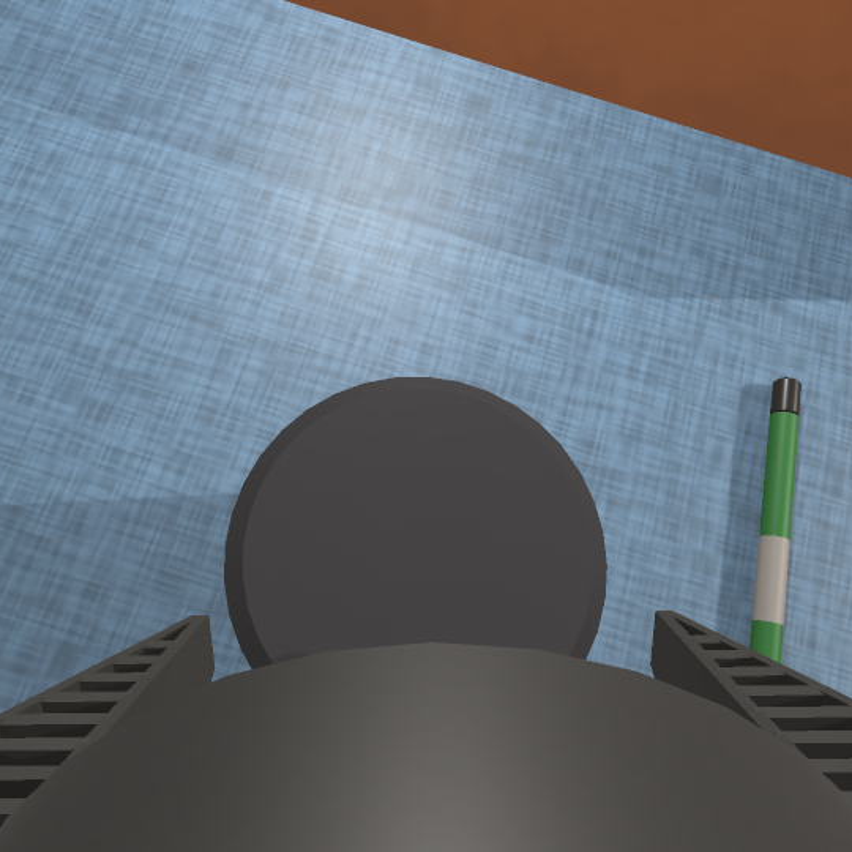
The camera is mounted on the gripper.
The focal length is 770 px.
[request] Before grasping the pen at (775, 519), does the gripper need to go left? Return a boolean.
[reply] False
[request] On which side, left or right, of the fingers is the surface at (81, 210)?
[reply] Left
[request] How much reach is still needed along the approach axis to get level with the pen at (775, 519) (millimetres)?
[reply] 136 millimetres
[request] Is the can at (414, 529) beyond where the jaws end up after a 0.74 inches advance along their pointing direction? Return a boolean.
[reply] True
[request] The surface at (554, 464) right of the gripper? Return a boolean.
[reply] True
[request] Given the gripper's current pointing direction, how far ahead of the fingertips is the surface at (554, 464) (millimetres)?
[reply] 42 millimetres
